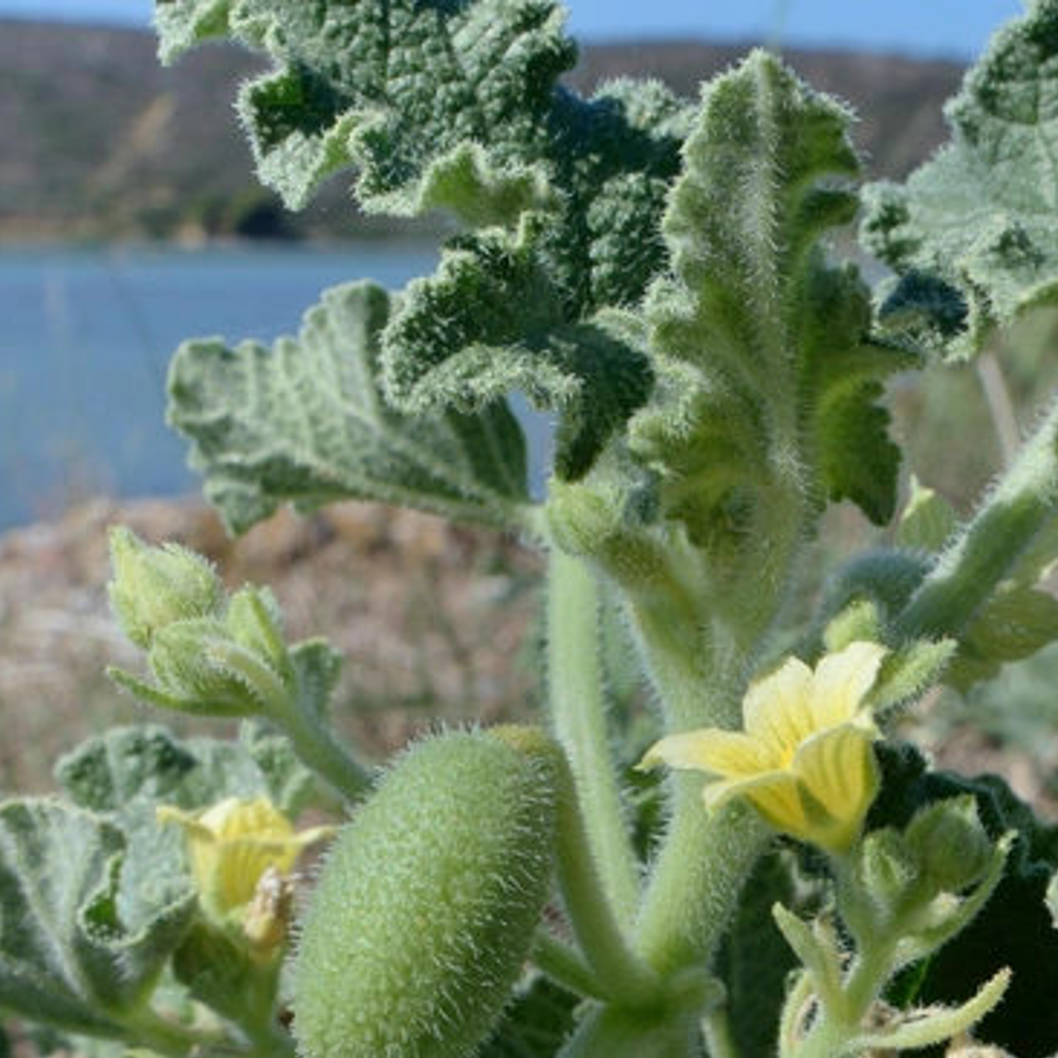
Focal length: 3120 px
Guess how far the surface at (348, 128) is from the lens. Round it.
As far as I can tell, the surface at (348, 128) is 0.34 m from the camera.
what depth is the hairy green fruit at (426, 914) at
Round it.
The scene depth at the hairy green fruit at (426, 914) is 0.32 m.
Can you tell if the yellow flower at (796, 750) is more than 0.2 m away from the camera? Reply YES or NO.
YES.
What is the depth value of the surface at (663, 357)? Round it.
The estimated depth of the surface at (663, 357) from the camera is 0.33 m.
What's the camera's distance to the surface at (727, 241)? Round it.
From the lens, the surface at (727, 241) is about 0.33 m away.
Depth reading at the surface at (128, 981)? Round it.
Measured from the camera, the surface at (128, 981) is 0.37 m away.
